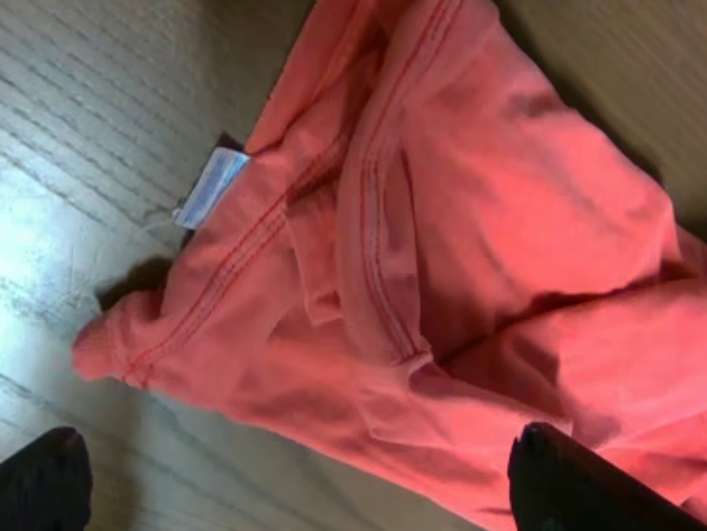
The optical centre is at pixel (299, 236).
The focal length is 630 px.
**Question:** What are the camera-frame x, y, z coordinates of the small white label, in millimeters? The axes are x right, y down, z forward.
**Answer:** (-24, -26, 218)

